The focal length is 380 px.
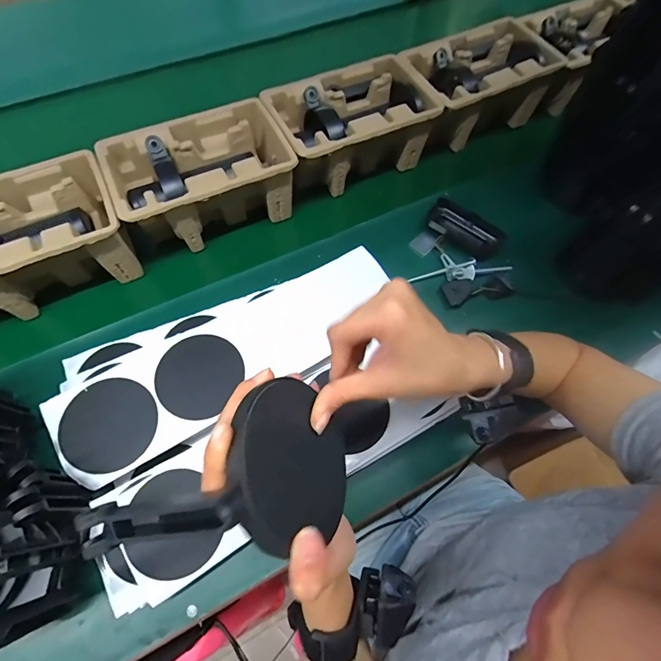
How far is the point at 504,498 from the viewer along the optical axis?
548mm

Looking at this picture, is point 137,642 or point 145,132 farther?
point 145,132

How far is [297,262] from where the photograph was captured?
1.742 ft

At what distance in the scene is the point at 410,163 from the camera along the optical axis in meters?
0.60

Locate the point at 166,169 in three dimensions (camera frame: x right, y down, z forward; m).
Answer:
(-0.205, -0.200, 0.472)

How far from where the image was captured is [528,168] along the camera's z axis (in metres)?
0.73

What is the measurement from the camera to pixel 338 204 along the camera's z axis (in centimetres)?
59.7

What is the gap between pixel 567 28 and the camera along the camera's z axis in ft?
2.04

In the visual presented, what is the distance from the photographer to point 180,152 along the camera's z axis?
49.8 cm

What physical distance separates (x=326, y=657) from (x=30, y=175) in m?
0.59

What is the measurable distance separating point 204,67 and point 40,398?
1316 mm

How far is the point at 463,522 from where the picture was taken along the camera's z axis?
0.48 metres

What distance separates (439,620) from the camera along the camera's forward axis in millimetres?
290

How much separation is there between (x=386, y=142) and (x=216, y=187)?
0.981 ft

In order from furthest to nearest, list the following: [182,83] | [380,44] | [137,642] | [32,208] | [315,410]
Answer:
[182,83] > [380,44] > [32,208] > [137,642] > [315,410]

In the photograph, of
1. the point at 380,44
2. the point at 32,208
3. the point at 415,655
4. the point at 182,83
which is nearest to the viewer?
the point at 415,655

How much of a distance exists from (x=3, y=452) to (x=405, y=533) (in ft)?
1.55

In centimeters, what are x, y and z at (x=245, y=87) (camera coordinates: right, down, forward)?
(-30.4, -86.6, 134.8)

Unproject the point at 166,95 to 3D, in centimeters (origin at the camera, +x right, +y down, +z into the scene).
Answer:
(-60.6, -86.6, 139.3)

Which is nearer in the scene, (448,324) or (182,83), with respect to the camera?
(448,324)

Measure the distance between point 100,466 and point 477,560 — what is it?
373 mm

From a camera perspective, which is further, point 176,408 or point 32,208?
point 32,208

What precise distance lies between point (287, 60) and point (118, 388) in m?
1.23
